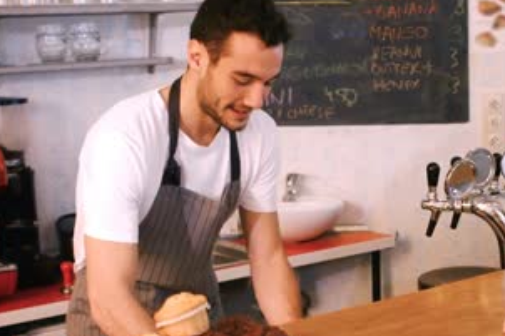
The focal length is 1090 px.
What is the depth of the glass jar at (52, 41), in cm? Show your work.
Opposite edges: (50, 24), (50, 62)
Real span: about 13.2 cm
Span in pixels = 62 - 24 = 38 px
Depth = focal length * real span / span in pixels = 1090 * 13.2 / 38 = 378.6 cm
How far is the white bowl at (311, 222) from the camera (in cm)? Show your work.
Opposite edges: (277, 214), (344, 206)
Real span: about 25.3 cm
Span in pixels = sqrt((344 - 277)^2 + (214 - 206)^2) = 67 px
Depth = focal length * real span / span in pixels = 1090 * 25.3 / 67 = 411.6 cm
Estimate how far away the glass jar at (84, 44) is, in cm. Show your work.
Opposite edges: (84, 22), (84, 61)
Real span: about 13.7 cm
Span in pixels = 61 - 22 = 39 px
Depth = focal length * real span / span in pixels = 1090 * 13.7 / 39 = 382.9 cm
